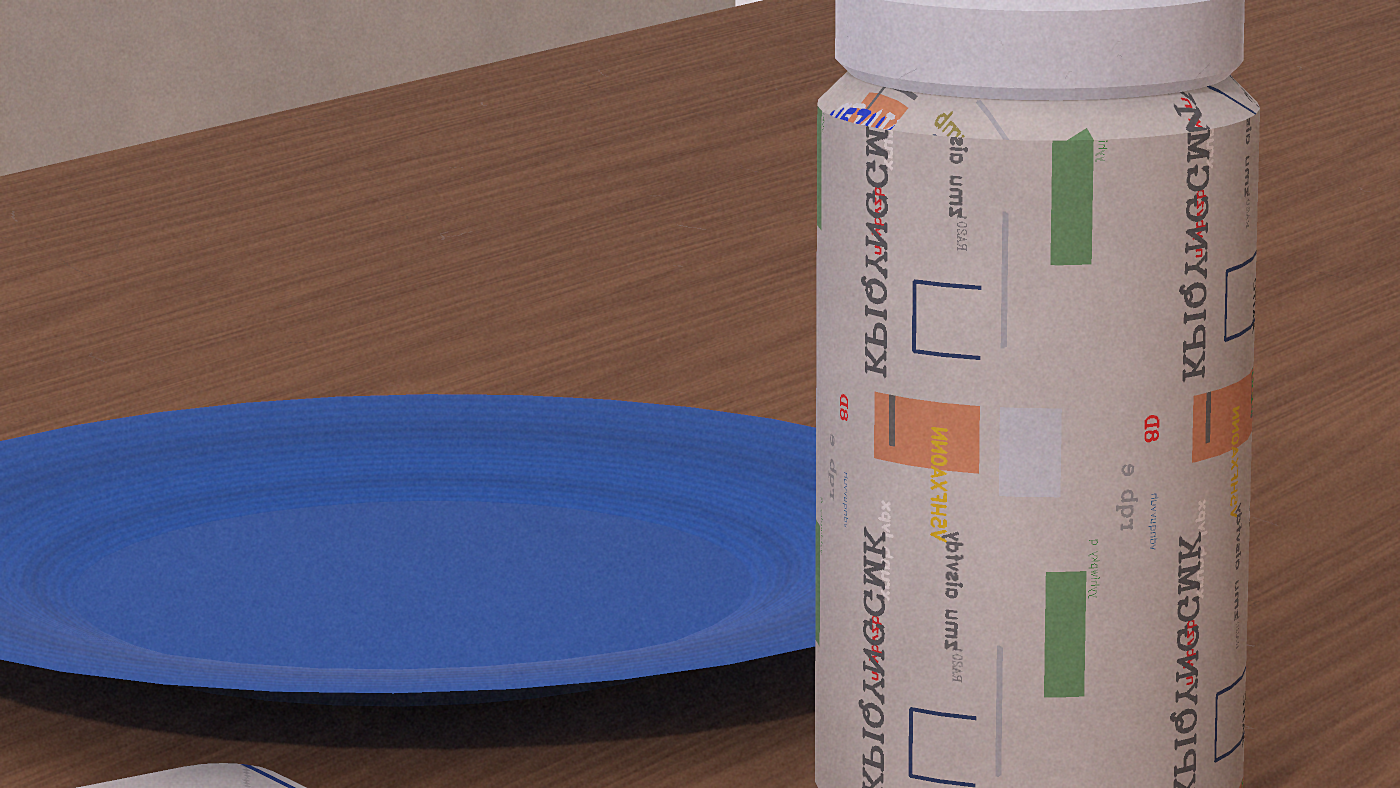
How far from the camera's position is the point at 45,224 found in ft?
3.897

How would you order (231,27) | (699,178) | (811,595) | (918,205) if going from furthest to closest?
1. (231,27)
2. (699,178)
3. (811,595)
4. (918,205)

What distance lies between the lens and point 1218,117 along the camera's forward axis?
0.662m

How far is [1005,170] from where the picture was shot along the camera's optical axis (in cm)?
65.2

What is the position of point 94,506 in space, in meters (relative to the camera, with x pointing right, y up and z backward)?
(-0.112, -0.021, -0.852)

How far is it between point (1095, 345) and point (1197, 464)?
2.6 cm

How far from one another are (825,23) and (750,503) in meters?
0.703

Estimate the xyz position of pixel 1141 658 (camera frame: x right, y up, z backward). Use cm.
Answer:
(6.4, -3.8, -67.0)

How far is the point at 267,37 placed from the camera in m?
1.551

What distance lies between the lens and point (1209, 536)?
0.674 m

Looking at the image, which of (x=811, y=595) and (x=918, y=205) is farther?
(x=811, y=595)

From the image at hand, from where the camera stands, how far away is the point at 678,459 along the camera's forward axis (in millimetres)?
878

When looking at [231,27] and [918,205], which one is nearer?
[918,205]

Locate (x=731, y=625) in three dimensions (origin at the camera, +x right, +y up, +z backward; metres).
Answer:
(0.005, -0.039, -0.774)

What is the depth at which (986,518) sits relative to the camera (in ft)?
2.177

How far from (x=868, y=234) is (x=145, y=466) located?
0.247m

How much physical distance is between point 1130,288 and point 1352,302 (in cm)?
44.0

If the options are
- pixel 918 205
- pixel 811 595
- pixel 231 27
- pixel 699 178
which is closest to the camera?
pixel 918 205

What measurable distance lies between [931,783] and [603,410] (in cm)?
24.1

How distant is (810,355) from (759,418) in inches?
5.40

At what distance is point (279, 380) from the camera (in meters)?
1.007

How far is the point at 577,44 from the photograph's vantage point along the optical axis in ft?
4.905
